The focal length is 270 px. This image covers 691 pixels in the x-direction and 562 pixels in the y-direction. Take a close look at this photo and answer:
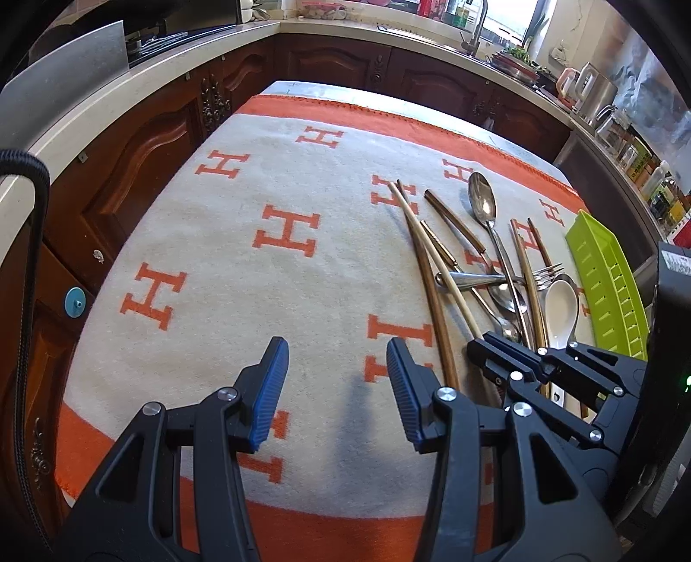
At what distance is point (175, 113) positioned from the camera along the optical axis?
31.1cm

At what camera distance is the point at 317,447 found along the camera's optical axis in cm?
12.1

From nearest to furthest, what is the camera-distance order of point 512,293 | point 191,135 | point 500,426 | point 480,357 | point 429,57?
point 500,426
point 480,357
point 512,293
point 191,135
point 429,57

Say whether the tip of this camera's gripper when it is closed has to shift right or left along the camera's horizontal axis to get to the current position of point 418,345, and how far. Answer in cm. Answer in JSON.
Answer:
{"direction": "right", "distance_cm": 5.2}

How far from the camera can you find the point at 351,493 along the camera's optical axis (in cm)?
10.7

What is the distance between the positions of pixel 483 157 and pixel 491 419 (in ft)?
1.251

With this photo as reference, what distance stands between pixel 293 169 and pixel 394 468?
0.831 feet

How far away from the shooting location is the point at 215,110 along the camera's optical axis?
0.424 metres

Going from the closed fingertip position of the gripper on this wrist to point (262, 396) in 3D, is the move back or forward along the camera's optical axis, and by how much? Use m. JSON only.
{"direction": "back", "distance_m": 0.050}

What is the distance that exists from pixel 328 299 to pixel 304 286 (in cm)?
1.8

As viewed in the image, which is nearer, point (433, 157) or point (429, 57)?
point (433, 157)

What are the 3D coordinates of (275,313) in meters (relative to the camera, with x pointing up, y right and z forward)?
(-0.026, -0.039, 0.161)

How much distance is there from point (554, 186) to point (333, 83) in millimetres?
693

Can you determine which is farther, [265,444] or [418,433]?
[265,444]

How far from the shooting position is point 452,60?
56.8 cm

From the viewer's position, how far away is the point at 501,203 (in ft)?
0.887

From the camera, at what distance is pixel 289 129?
284 mm

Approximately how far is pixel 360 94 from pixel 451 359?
1.462 ft

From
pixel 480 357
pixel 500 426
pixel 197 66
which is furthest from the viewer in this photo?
pixel 197 66

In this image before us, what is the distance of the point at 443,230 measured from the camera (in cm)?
22.5

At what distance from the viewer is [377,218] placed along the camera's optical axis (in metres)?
0.219

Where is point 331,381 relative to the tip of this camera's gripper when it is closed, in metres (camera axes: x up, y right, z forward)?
(-0.029, -0.004, 0.013)

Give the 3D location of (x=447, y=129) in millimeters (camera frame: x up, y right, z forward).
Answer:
(224, 173, 355)

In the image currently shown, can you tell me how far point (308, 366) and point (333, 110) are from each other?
0.341 metres

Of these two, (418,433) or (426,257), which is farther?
(426,257)

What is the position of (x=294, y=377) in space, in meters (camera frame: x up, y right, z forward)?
(-0.060, -0.025, 0.142)

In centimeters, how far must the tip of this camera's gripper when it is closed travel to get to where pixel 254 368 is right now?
4.8
